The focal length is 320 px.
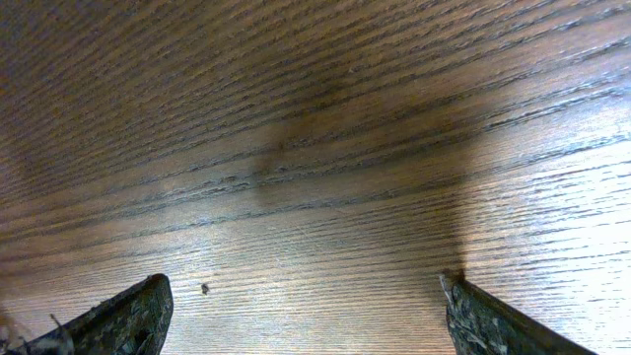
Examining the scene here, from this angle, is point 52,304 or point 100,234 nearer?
point 100,234

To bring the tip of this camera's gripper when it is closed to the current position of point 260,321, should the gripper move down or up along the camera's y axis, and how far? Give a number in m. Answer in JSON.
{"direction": "down", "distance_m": 0.025}

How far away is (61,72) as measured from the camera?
0.336 feet

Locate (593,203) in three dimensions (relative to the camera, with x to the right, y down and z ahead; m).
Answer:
(0.065, 0.006, 0.073)

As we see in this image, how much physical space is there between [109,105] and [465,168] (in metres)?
0.108

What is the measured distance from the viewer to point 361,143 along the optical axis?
3.28 inches

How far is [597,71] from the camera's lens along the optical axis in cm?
6.2

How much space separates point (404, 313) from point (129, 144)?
108 mm

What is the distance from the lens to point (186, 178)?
0.352ft

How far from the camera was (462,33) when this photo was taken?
0.216ft

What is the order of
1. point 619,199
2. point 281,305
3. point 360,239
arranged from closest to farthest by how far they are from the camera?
point 619,199 → point 360,239 → point 281,305

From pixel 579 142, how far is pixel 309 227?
0.234ft

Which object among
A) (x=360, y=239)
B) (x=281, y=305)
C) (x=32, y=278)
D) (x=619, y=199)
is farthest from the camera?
(x=32, y=278)

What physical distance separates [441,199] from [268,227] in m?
0.054

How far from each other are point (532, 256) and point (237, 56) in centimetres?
9.4

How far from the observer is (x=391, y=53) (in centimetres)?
7.2

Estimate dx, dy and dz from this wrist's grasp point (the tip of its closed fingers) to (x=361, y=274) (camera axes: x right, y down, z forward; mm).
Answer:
(16, -3, 9)

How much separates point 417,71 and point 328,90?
2.1cm

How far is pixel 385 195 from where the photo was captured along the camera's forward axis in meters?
0.088

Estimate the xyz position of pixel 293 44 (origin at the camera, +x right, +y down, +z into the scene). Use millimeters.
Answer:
(-5, -32, 77)

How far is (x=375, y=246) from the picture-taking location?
0.097m

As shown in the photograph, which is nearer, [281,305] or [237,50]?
[237,50]

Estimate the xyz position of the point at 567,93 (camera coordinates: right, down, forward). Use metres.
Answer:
(0.052, -0.017, 0.065)

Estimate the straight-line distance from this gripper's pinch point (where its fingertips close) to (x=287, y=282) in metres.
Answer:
0.023

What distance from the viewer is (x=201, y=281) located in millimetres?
131

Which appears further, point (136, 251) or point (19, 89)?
point (136, 251)

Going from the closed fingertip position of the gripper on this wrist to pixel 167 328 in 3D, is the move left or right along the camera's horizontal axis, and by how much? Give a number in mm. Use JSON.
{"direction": "left", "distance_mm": 43}
